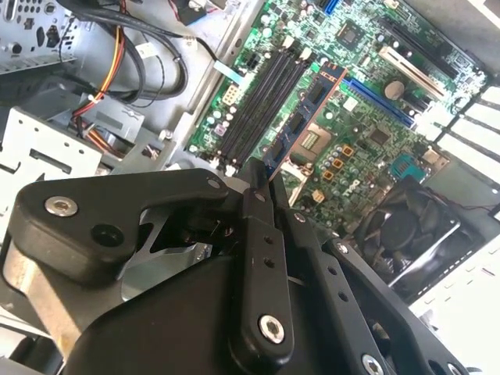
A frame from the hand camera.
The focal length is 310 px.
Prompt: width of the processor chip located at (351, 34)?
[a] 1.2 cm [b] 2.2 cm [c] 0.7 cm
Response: [b]

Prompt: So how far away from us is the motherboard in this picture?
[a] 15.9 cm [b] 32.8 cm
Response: [b]

